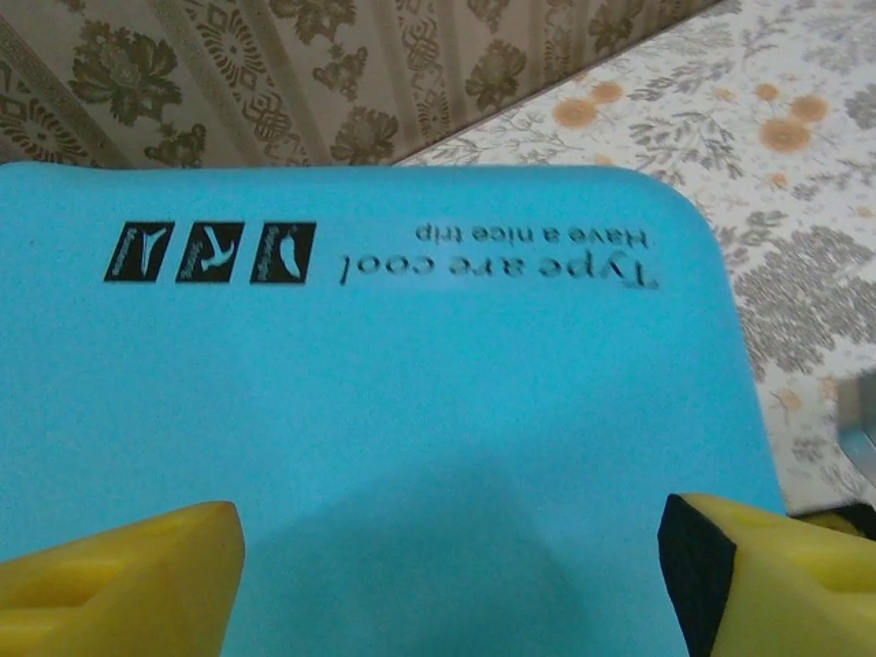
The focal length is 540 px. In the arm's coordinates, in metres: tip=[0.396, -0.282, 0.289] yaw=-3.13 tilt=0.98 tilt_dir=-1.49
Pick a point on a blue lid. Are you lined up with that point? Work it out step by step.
Blue lid: at (448, 379)
Spot straight below the gripper: (474, 561)
Error right in the image ≈ -0.005 m
Error up in the image ≈ 0.051 m
Image right, in the arm's axes = (cos(yaw), sin(yaw)) = (cos(-3.13), sin(-3.13)) = (-1.000, -0.012)
Image up, in the arm's axes = (-sin(yaw), cos(yaw)) = (0.012, -1.000)
Move = error right × image right + error up × image up = -0.005 × (-1.000, -0.012) + 0.051 × (0.012, -1.000) = (0.006, -0.051) m
Goal = tip + move = (0.396, -0.282) + (0.006, -0.051) = (0.402, -0.333) m
Distance to move = √(0.006² + (-0.051)²) = 0.051 m
Lined up (within 0.02 m)? 0.051 ≥ 0.02, so no
